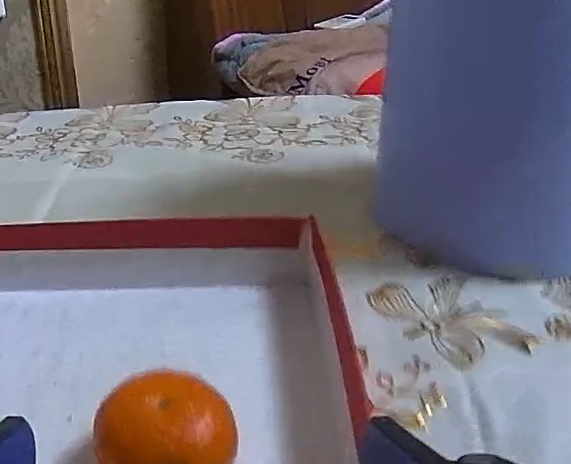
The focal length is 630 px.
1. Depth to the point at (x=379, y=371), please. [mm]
252 millimeters
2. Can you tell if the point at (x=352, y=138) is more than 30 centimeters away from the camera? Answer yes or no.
Yes
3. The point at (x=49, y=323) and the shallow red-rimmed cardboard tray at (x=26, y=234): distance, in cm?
4.6 centimeters
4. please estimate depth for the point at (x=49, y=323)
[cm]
27.0 centimeters
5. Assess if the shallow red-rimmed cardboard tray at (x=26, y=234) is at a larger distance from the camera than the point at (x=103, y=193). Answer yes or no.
No
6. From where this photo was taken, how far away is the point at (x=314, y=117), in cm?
53.3 centimeters
